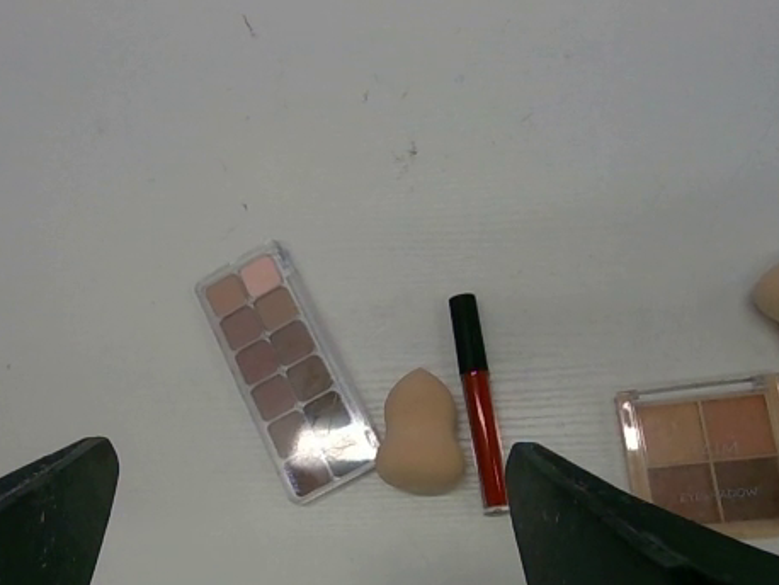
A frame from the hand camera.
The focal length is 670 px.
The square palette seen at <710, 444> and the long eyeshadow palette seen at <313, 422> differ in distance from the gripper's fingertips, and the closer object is the long eyeshadow palette.
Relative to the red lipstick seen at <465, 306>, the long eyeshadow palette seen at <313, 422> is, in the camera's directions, 7.2 cm to the left, 5.5 cm down and 1.3 cm forward.
